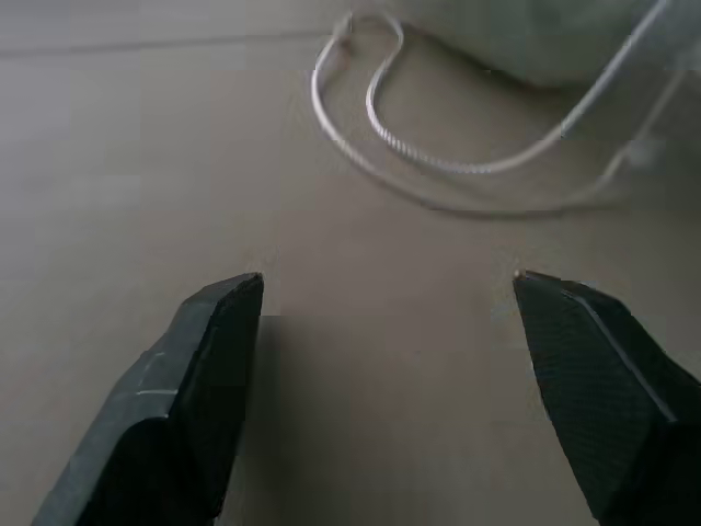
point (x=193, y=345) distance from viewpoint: 6.6 centimeters
